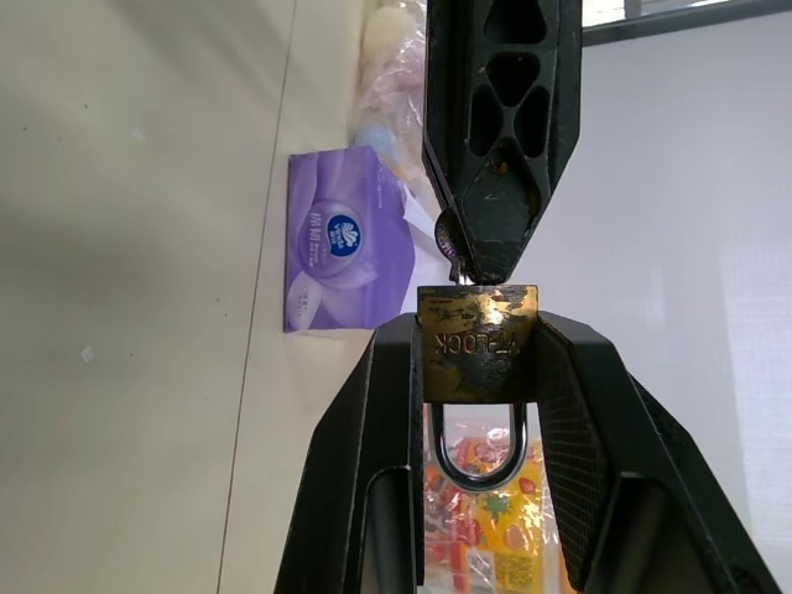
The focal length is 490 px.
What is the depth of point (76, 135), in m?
0.188
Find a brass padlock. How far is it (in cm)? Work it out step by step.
Location: (477, 328)
Opposite edges: (477, 286), (480, 403)
Span in the image = √((480 − 477)² + (403 − 286)²) = 117 px
Real span ≈ 2.3 cm
Depth = focal length × real span ÷ span in the image = 490 × 2.3 ÷ 117 = 9.6 cm
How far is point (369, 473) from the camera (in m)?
0.060
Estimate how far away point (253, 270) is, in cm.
30.4
